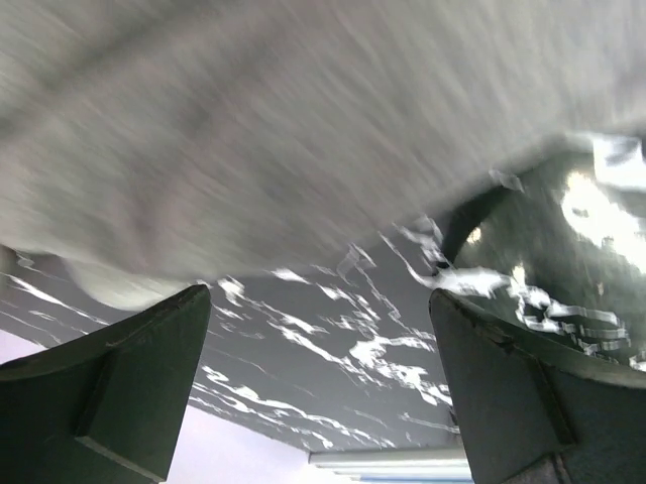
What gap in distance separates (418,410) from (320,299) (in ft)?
0.451

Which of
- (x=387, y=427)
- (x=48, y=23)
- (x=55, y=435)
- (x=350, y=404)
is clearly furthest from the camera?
(x=387, y=427)

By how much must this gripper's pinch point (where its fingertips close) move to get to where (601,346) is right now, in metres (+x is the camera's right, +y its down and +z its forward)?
(0.117, 0.023, 0.012)

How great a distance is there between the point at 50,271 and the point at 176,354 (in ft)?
0.455

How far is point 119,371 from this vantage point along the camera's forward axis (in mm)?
84

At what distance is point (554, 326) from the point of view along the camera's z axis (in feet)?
0.514

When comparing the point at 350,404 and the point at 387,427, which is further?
the point at 387,427

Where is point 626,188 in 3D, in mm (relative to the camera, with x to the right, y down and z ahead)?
(79, -15, 102)

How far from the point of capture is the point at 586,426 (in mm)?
62

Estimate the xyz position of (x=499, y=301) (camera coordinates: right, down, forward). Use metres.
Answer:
(0.068, 0.022, 0.151)

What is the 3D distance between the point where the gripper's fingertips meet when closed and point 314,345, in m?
0.074

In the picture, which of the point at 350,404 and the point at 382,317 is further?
the point at 350,404

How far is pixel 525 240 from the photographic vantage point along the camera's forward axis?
12.4cm

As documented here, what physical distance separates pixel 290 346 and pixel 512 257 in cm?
13.2

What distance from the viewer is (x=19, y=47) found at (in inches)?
3.97

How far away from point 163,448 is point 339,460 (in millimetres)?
387

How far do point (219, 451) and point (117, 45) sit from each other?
16.17 inches

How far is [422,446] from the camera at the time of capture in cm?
32.4

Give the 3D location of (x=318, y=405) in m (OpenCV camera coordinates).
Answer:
(-0.005, 0.121, 0.296)

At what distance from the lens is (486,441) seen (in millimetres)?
100

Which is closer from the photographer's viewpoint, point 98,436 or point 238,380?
point 98,436

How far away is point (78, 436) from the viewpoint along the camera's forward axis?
0.070 m

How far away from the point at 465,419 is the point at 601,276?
0.219 ft

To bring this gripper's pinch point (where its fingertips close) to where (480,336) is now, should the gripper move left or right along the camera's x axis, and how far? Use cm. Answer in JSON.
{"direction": "right", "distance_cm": 4.3}

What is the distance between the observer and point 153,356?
0.330ft

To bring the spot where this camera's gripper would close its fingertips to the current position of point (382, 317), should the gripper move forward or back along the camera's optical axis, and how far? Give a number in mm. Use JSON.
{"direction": "forward", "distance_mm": 27}

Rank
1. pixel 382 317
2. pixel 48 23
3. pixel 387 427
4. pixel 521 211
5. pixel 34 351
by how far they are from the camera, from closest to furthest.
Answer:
pixel 48 23, pixel 521 211, pixel 382 317, pixel 387 427, pixel 34 351
